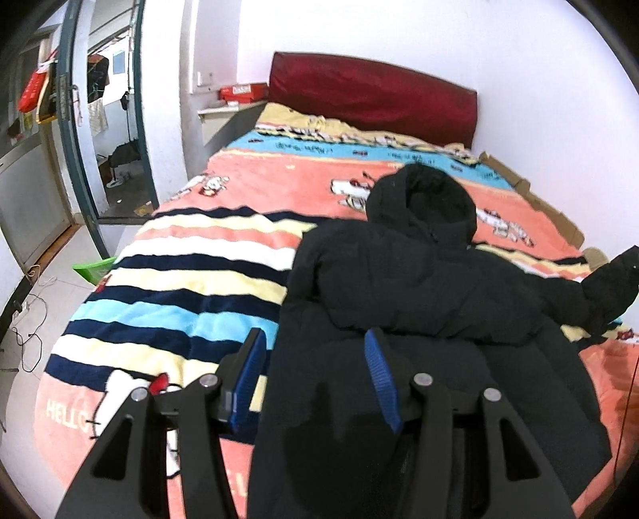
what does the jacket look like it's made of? It looks like a padded synthetic fabric, probably nylon or polyester.
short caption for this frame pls Black jacket on a bed
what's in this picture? Two black gripper arms with blue tips reach toward a black hooded jacket spread on a bed with a colorful striped cartoon blanket, with an open doorway in the background.
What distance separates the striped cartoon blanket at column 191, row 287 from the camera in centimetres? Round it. about 35 cm
